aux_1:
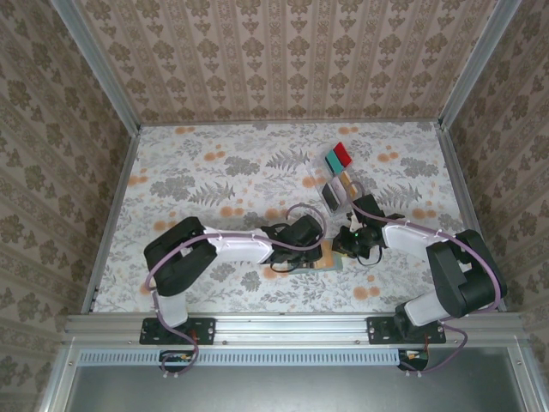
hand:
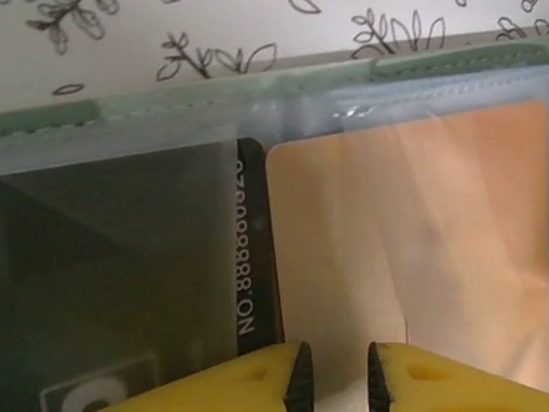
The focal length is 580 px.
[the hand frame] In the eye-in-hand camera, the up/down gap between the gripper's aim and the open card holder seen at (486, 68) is 1.5 inches up.
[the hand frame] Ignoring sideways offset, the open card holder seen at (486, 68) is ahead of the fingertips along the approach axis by 1.5 inches.
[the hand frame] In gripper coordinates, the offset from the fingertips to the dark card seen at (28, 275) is 1.7 inches left, 0.9 inches up and 0.3 inches back.
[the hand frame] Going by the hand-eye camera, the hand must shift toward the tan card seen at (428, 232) up.
